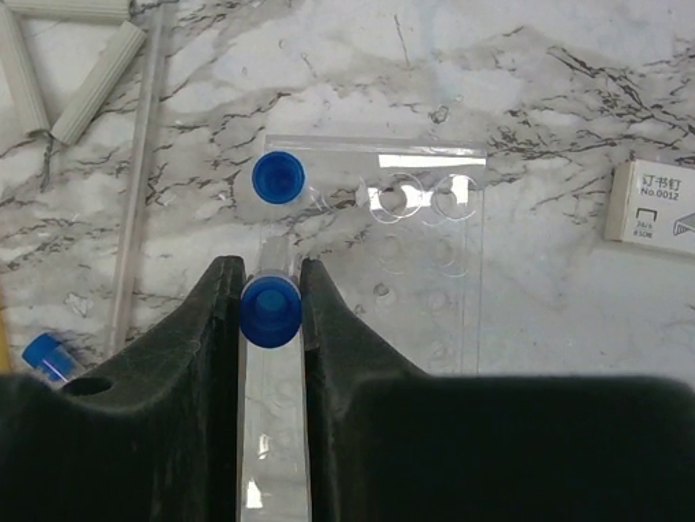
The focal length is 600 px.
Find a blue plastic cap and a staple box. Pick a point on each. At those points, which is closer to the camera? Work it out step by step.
Blue plastic cap: at (277, 176), depth ≈ 14.8 cm
Staple box: at (691, 213), depth ≈ 21.0 cm
Comparison: 14.8 < 21.0
Closer: blue plastic cap
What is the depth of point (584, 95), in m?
0.231
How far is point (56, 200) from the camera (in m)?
0.243
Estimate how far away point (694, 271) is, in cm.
22.3
